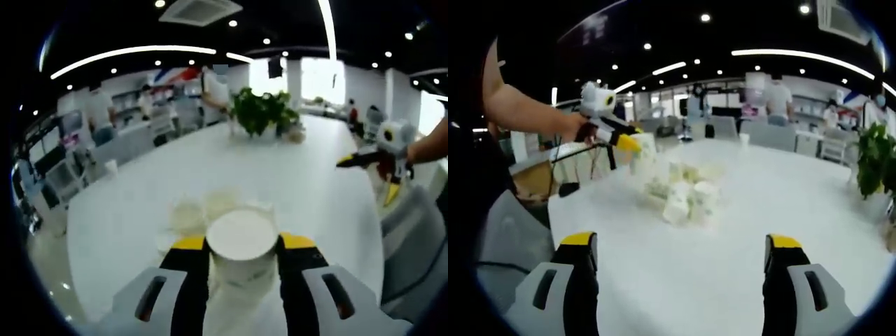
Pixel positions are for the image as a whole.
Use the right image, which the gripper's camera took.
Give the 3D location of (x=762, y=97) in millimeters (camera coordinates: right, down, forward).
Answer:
(1693, -1493, 2423)

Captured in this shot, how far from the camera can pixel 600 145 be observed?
0.584 metres

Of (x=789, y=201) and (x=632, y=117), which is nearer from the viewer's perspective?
(x=789, y=201)

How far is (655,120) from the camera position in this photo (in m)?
5.031

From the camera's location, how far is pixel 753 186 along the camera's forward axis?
1.482 ft

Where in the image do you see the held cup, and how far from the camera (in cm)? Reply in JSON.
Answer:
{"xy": [645, 150], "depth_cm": 29.5}

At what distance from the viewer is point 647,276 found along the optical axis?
0.195m

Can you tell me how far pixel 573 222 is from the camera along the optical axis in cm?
31.2

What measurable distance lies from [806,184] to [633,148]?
1.986ft

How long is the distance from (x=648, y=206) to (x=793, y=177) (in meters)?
0.564

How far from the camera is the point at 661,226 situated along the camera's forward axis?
0.316 metres

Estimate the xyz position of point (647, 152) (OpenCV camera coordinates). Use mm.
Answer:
(-65, -35, 298)

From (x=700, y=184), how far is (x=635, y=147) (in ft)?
0.512

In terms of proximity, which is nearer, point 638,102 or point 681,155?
point 681,155

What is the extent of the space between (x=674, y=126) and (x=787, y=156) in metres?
4.855

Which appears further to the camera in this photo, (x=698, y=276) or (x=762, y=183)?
(x=762, y=183)

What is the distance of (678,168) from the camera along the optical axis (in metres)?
0.444

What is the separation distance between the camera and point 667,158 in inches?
30.77
